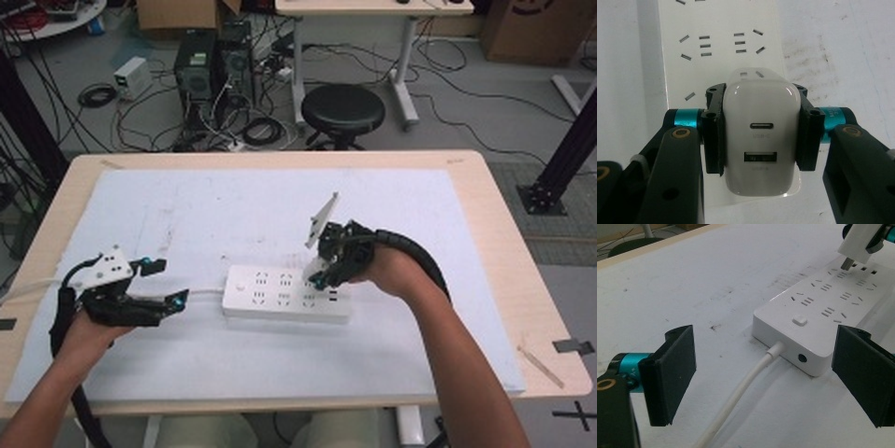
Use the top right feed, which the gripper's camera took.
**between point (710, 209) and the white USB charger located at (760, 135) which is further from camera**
point (710, 209)

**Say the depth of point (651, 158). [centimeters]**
7.5 centimeters

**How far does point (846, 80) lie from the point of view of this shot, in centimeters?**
18.5 centimeters

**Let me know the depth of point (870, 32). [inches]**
7.6 inches

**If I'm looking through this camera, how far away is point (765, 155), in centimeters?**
9.2 centimeters

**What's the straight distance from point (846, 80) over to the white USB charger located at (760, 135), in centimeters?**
13.3 centimeters

